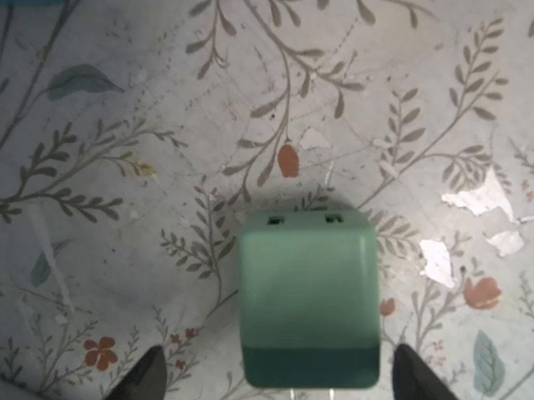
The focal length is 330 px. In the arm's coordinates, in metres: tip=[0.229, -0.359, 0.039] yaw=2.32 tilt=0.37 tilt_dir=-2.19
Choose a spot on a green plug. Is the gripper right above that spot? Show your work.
Green plug: pixel (308, 290)
Spot straight below the gripper: (276, 360)
Offset right in the image ~ 0.009 m
Offset up in the image ~ 0.020 m
Image right, in the arm's axes = (cos(yaw), sin(yaw)) = (cos(2.32), sin(2.32)) = (-0.681, 0.732)
Image up, in the arm's axes = (-sin(yaw), cos(yaw)) = (-0.732, -0.681)
Move = offset right * image right + offset up * image up = 0.009 * (-0.681, 0.732) + 0.020 * (-0.732, -0.681) = (-0.021, -0.007) m
Goal = tip + move = (0.229, -0.359) + (-0.021, -0.007) = (0.208, -0.366) m
Length of the move = sqrt((-0.021)**2 + (-0.007)**2) = 0.022 m
Lined up (within 0.02 m)? 0.022 >= 0.02, so no
